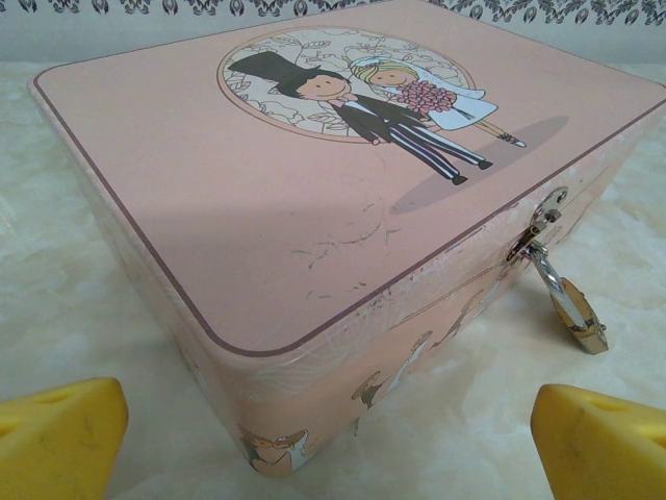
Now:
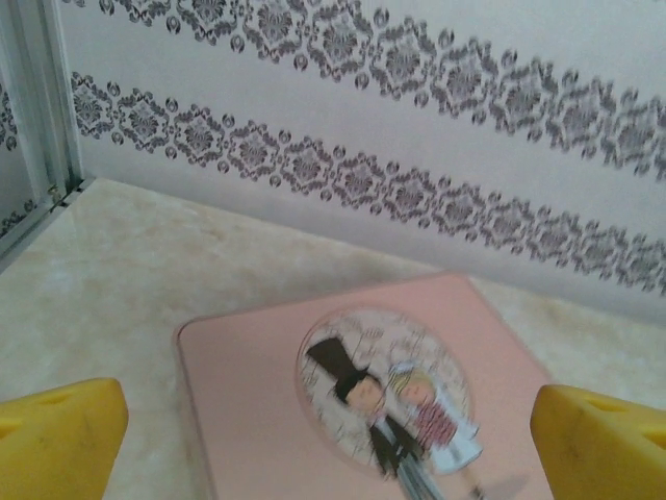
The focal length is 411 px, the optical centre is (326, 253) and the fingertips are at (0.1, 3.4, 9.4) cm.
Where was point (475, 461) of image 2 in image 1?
[492, 115]
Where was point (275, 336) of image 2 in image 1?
[181, 62]
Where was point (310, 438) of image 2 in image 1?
[256, 125]
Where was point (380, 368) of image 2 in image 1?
[336, 65]
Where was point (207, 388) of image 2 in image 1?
[88, 111]
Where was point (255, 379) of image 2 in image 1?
[160, 96]
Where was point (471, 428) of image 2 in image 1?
[476, 93]
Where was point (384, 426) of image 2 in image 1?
[358, 105]
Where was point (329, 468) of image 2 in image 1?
[293, 143]
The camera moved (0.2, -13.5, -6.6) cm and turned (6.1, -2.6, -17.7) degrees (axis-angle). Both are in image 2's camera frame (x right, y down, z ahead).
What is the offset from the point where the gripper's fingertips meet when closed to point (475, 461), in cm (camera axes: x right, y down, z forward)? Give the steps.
In image 1: (492, 115)
Lens distortion: small
Without the rotation = (492, 115) rotated by (-6.1, 2.6, 17.7) degrees = (537, 218)
Shift in y = 218 - 461 = -243 px
Pixels from centre = 218 - 253 = -35 px
Depth = (focal length · move down - pixels from centre · move ahead) / shift = (411 · (-13.5) - (-35) · (-6.6)) / (-243) = (-5548.5 - 231) / (-243) = -5779.5 / (-243) = 23.8 cm
Right of the camera ≈ 8.7 cm
Down from the camera ≈ 12.2 cm
From the fingertips = (right, down, depth) - fingertips = (8.7, 12.2, 23.8) - (0.1, 3.4, 9.4) = (8.6, 8.8, 14.4) cm
Is that point where the fingertips would close? no
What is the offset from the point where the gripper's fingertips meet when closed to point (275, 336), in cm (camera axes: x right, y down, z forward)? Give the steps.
In image 1: (181, 62)
Lens distortion: small
Without the rotation = (181, 62) rotated by (-6.1, 2.6, 17.7) degrees = (262, 84)
Shift in y = 84 - 336 = -252 px
Pixels from centre = 84 - 253 = -169 px
Depth = (focal length · move down - pixels from centre · move ahead) / shift = (411 · (-13.5) - (-169) · (-6.6)) / (-252) = (-5548.5 - 1115.4) / (-252) = -6663.9 / (-252) = 26.4 cm
Right of the camera = (x - centre x) · depth / focal length = (275 - 326) · 26.4 / 411 = -3.3 cm
Down from the camera = (y - centre y) · depth / focal length = (336 - 253) · 26.4 / 411 = 5.3 cm
From the fingertips = (right, down, depth) - fingertips = (-3.3, 5.3, 26.4) - (0.1, 3.4, 9.4) = (-3.4, 1.9, 17.0) cm
Is that point where the fingertips would close? no
